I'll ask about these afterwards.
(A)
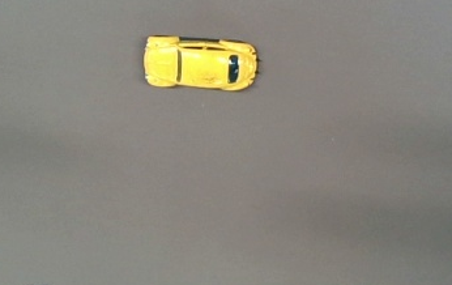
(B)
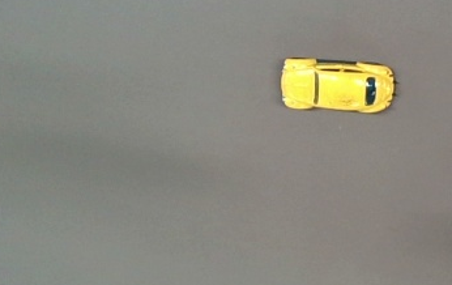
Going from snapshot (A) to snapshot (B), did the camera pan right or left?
left

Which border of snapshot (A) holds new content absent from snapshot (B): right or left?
right

